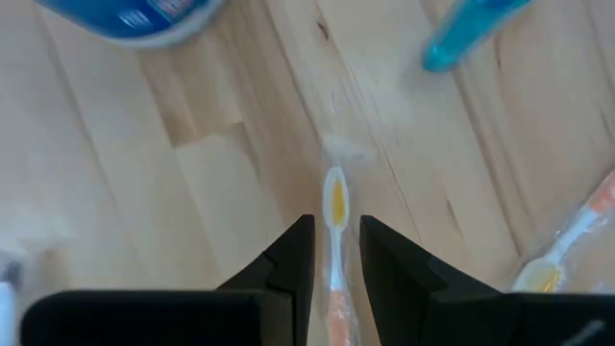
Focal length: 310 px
**Question:** How far to go forward till I'm level with the blue bottle located at (477, 17)?
**Answer:** I'd say 0.028 metres.

**Question:** What distance lies between the toothbrush located at (336, 210) and the tips of the gripper?
**Answer:** Looks like 0.059 metres.

**Question:** How far do the fingertips need to slide left or right to match up with the blue bottle located at (477, 17)?
**Answer:** From here, 0.050 metres to the right.

